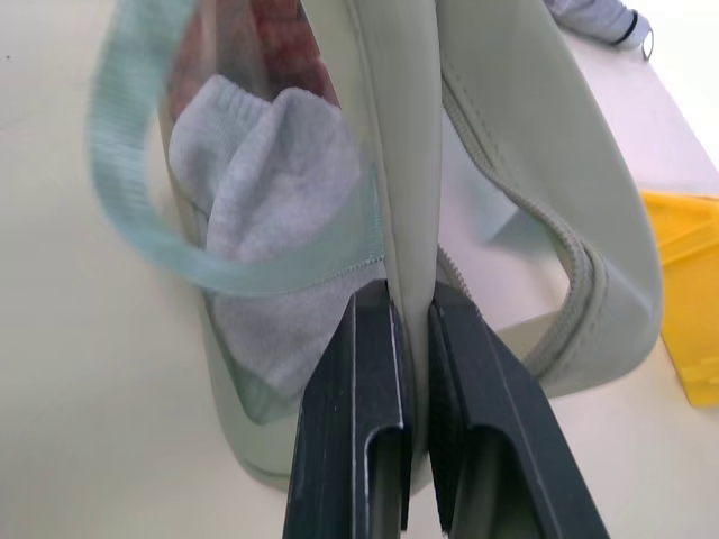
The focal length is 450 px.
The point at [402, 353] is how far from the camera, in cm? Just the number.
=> 6.7
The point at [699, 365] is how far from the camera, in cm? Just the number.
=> 30.4
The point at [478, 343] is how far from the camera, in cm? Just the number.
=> 6.8
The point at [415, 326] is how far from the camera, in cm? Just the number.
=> 7.5
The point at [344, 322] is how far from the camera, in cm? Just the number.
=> 7.1
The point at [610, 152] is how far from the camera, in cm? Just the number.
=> 11.7
